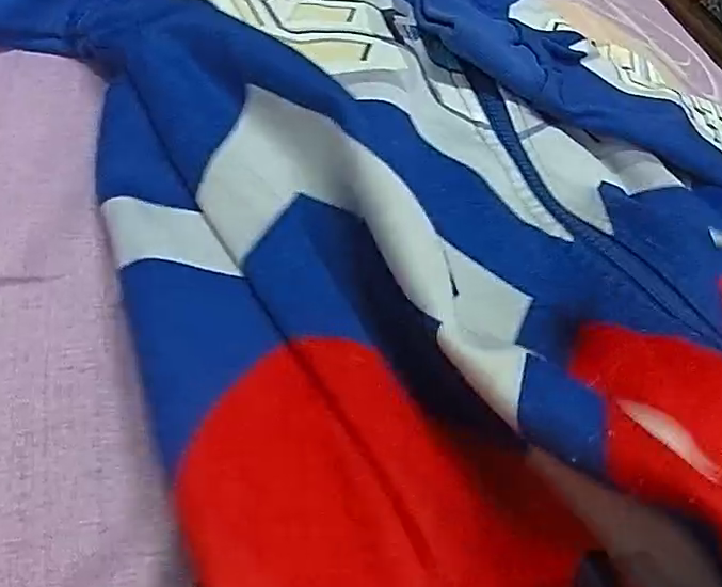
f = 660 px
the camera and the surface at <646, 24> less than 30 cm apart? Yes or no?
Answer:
No
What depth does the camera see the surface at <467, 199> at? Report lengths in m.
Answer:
Approximately 0.197 m
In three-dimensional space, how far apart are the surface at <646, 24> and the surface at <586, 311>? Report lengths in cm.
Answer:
Approximately 55.6 cm
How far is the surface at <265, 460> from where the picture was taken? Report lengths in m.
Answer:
Approximately 0.114 m
